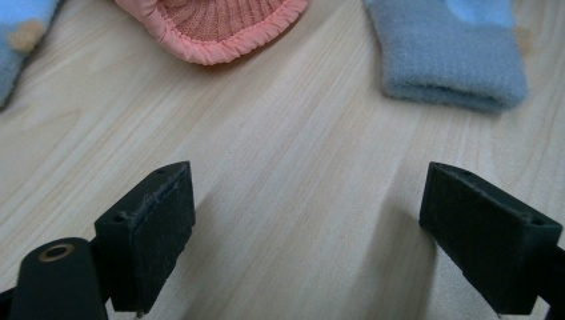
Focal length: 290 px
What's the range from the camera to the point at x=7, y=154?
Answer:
Depth: 0.116 meters.
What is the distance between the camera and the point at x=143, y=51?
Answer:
Close to 0.143 meters.
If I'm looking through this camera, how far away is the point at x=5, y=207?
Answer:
I'd say 0.105 meters.
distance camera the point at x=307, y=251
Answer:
Estimated at 0.099 meters.
